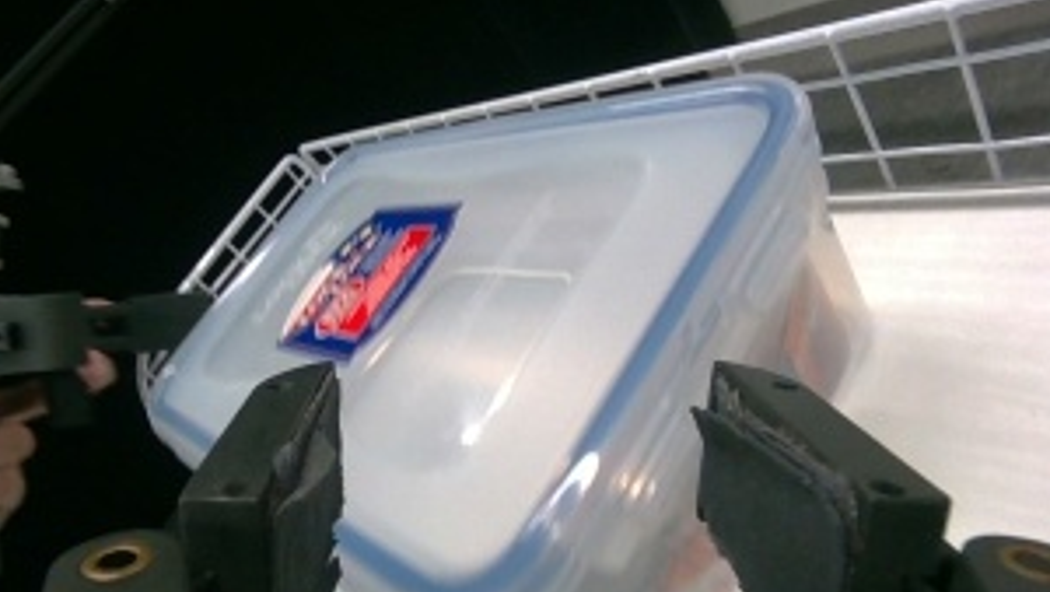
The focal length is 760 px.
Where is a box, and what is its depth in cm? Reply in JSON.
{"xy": [502, 236], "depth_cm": 19.1}
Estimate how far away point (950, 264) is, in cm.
19.4
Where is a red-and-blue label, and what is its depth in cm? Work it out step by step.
Location: (379, 264)
Edges: (311, 348), (423, 208)
Apparent size = sqrt((423 - 311)^2 + (348 - 208)^2) = 179 px
Physical size ≈ 5.3 cm
Depth = focal length * physical size / apparent size = 760 * 5.3 / 179 = 22.5 cm
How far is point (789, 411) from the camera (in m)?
0.086
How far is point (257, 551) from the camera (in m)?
0.072
